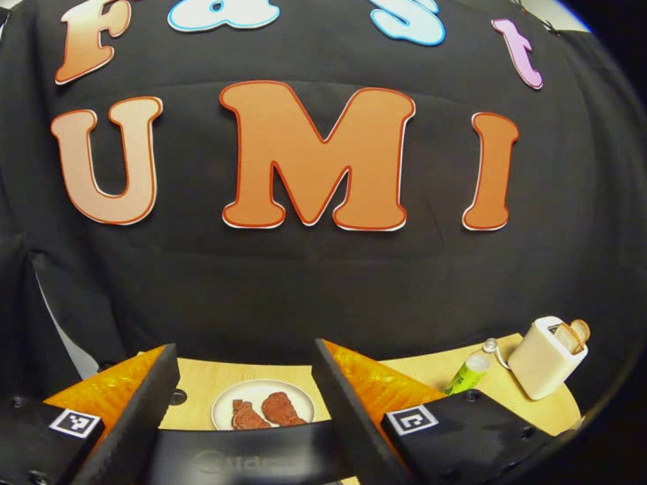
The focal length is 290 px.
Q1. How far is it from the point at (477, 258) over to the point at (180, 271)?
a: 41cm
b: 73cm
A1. b

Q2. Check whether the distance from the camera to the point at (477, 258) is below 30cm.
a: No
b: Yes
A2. a

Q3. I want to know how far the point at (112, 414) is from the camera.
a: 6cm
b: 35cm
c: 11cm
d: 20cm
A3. a

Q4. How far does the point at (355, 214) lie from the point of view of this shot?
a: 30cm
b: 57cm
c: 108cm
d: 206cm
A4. b

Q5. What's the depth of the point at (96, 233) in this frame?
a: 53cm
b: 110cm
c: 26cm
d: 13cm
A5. a

